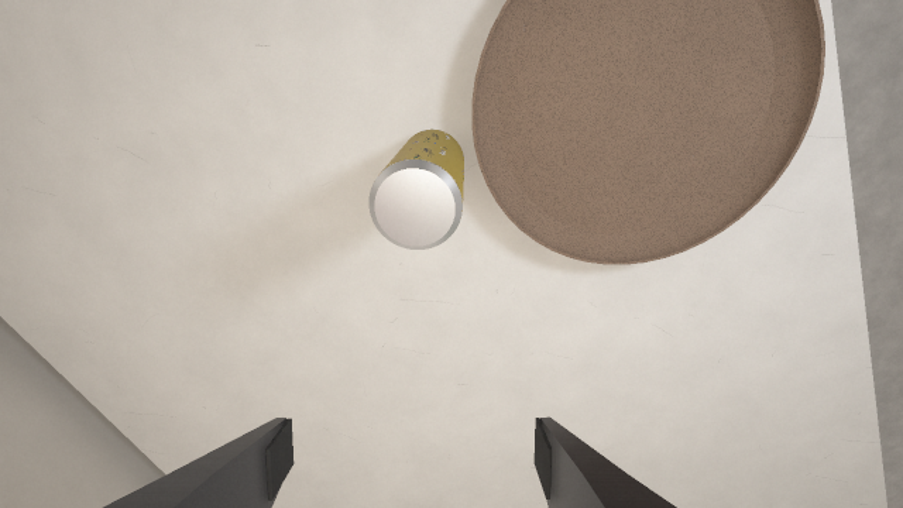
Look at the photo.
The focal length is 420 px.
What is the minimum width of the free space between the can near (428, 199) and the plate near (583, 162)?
Approx. 0.01 metres

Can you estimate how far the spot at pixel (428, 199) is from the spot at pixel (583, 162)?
Approx. 0.17 metres

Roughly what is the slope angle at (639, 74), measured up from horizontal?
Approx. 0 deg

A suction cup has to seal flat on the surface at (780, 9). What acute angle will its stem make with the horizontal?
Approx. 60 deg

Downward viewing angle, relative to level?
Approx. 66 deg

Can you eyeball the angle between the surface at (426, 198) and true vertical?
Approx. 90 deg

